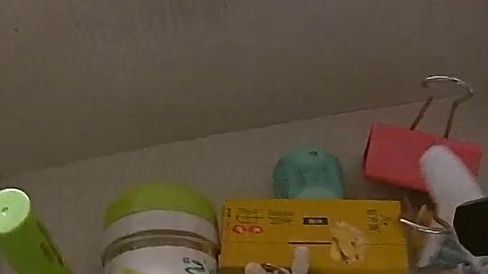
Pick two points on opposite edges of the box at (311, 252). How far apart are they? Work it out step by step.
True span ~ 7.0 cm
Edges: (220, 253), (407, 251)
Span in pixels = sqrt((407 - 220)**2 + (253 - 251)**2) = 187 px
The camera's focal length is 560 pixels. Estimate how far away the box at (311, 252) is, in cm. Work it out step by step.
Depth = focal length * true span / span in pixels = 560 * 7.0 / 187 = 21.0 cm
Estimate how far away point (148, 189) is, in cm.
20.4
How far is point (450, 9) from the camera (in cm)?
22.5
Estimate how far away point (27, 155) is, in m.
0.255
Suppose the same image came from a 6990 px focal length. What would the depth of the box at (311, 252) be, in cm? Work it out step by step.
Depth = focal length * true span / span in pixels = 6990 * 7.0 / 187 = 261.7 cm
